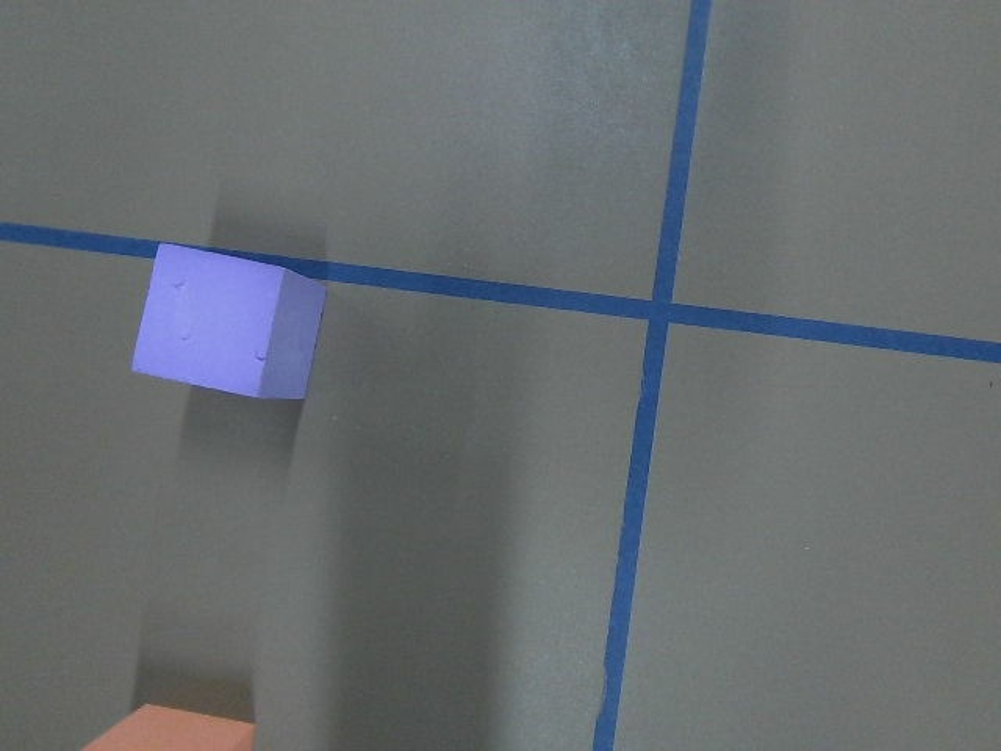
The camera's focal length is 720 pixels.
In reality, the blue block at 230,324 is 8 cm wide.
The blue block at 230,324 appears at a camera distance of 32 cm.
